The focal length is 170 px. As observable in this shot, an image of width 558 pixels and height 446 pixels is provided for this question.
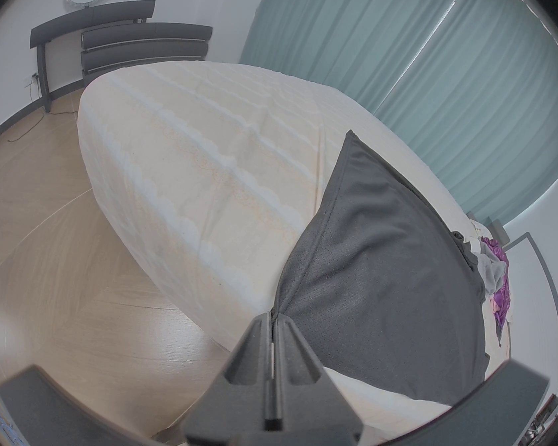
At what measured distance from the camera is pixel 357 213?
192mm

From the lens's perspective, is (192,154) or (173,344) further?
(173,344)

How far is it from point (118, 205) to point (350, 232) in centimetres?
29.5

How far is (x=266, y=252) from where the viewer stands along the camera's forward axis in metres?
0.132

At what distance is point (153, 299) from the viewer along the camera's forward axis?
38.5cm

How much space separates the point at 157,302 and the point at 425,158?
196.8 centimetres

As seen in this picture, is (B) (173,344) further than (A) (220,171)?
Yes

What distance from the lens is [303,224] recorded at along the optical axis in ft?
0.522

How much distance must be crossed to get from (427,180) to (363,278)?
2.576 ft

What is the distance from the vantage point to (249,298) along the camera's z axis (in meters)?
0.117

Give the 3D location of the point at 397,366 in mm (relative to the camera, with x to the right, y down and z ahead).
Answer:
(114, 134, 111)

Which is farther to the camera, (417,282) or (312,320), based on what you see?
(417,282)

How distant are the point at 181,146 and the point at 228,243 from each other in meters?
0.116

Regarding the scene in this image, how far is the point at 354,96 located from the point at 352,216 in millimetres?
1664

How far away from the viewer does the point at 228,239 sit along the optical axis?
0.419ft

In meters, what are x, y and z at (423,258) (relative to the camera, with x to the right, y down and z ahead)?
(0.217, 0.051, 0.209)

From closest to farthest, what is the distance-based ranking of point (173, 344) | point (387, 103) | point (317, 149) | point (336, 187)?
point (336, 187) → point (317, 149) → point (173, 344) → point (387, 103)

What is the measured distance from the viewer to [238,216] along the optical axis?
0.139 meters

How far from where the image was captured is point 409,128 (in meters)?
1.139

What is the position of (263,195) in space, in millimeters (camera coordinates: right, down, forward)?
(-14, -26, 160)

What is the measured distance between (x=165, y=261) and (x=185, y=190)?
81 mm

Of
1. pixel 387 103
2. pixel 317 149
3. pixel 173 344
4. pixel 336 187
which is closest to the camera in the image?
pixel 336 187

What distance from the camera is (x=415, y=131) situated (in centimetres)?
112.6
